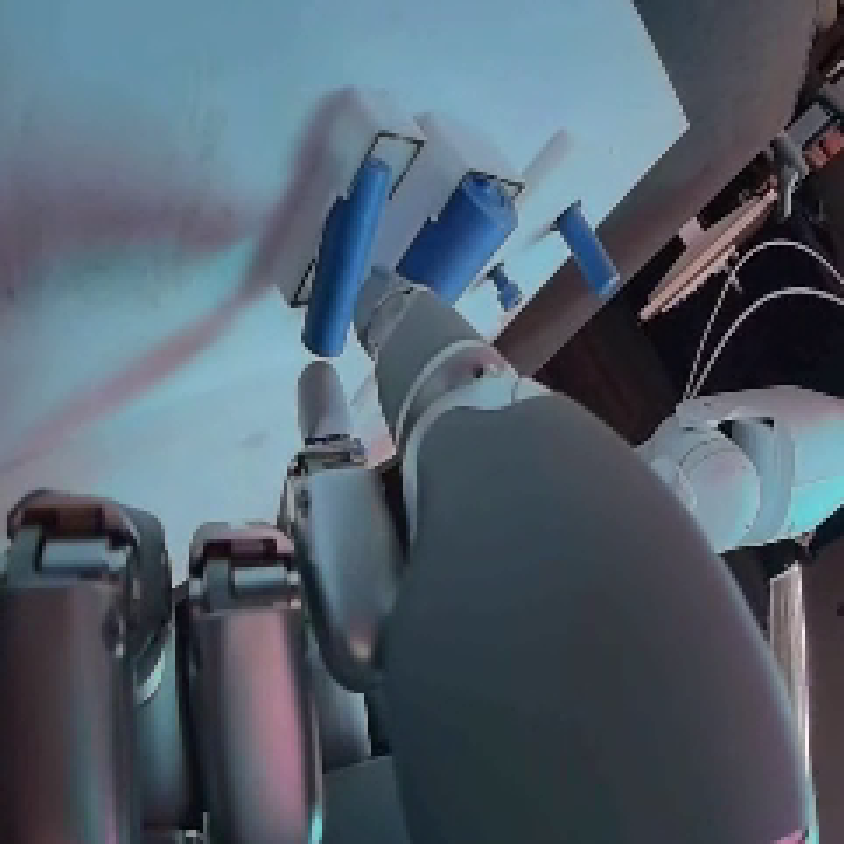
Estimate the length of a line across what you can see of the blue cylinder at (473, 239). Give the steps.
True size ≈ 2.0 cm
Edge pixels: (440, 215), (493, 254)
Size in the image = √((493 − 440)² + (254 − 215)²) = 66 px
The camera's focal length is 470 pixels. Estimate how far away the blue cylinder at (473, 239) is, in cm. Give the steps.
Depth = focal length × true size ÷ size in the image = 470 × 2.0 ÷ 66 = 14.2 cm
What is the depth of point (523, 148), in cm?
17.7
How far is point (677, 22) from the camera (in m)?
0.16
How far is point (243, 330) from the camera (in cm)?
15.4
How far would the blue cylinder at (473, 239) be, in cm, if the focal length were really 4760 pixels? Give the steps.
Depth = focal length × true size ÷ size in the image = 4760 × 2.0 ÷ 66 = 144.2 cm
